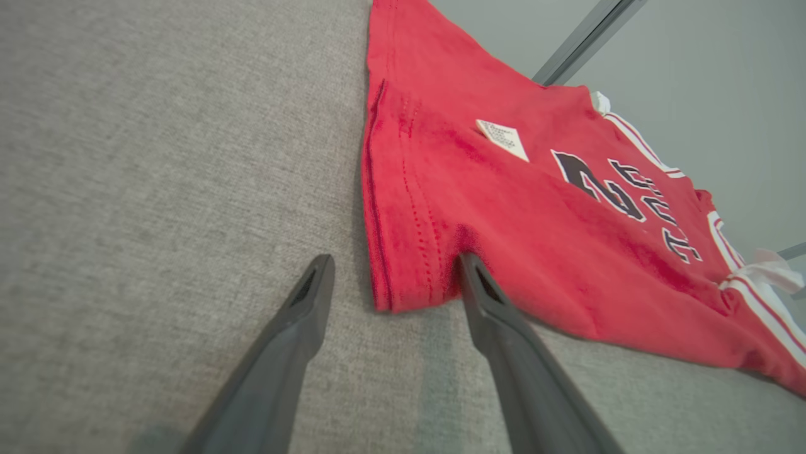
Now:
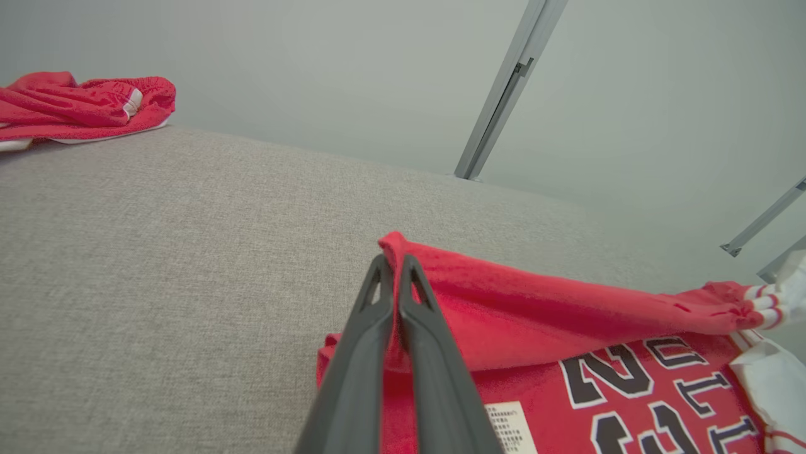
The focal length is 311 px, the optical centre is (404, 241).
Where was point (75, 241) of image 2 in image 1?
out of view
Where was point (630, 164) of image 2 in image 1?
[701, 145]
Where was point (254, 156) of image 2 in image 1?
out of view
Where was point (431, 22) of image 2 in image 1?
out of view
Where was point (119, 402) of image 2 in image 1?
[152, 154]
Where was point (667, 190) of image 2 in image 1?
[723, 186]
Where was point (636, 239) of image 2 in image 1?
hidden
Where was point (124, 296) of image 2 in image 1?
[170, 45]
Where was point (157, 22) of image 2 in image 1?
out of view
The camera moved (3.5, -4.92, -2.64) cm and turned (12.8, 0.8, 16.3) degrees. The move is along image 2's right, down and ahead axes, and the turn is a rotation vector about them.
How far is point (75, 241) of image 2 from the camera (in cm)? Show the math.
Same point in image 1: out of view, so can't triangulate
Depth by eye ≈ 17.1 cm
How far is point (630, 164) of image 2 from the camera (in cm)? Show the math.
Same point in image 1: (701, 145)
Lens distortion: too large to triangulate
Depth by eye ≈ 76.4 cm
